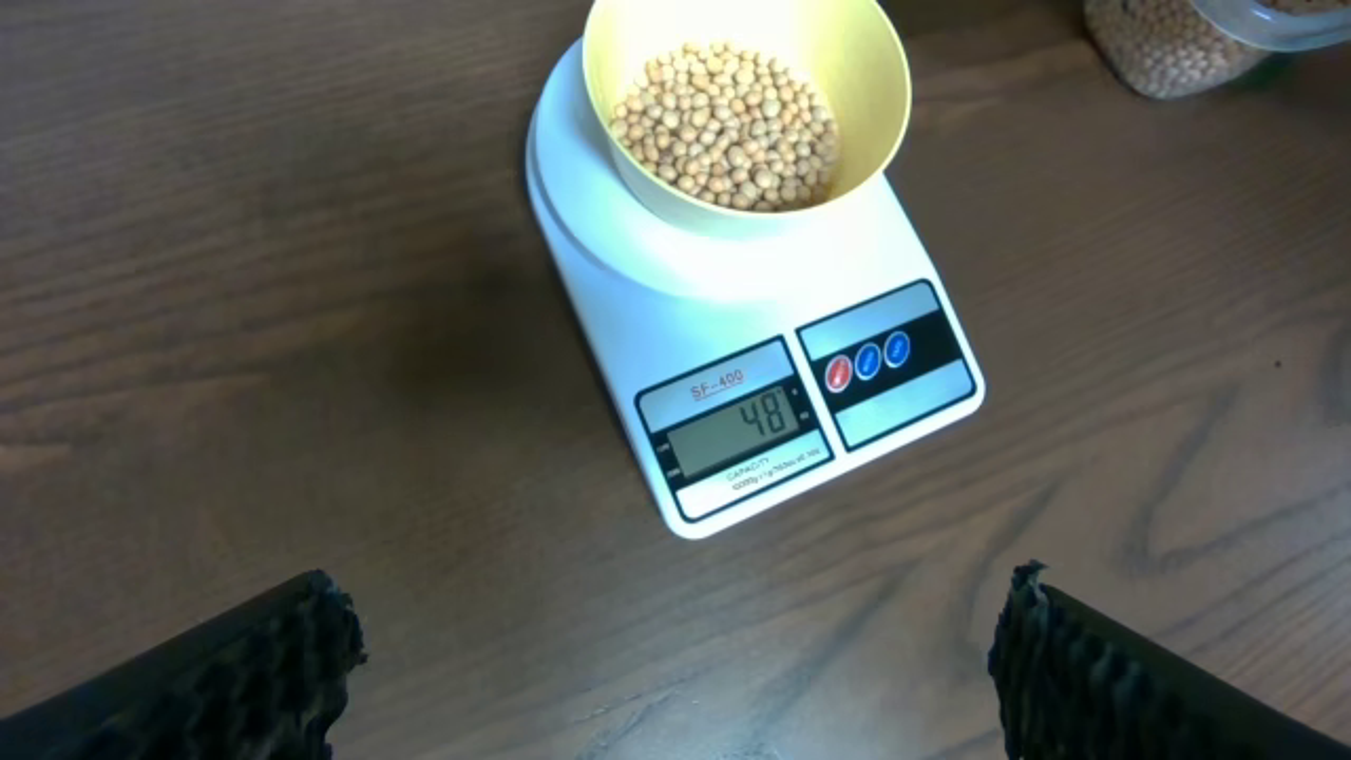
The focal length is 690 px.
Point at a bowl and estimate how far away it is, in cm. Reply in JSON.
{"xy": [832, 39], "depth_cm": 27.3}
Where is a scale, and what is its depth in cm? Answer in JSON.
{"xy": [782, 347], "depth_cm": 28.1}
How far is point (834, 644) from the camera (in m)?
0.274
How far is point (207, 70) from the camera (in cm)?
30.3
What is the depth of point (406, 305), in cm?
28.7
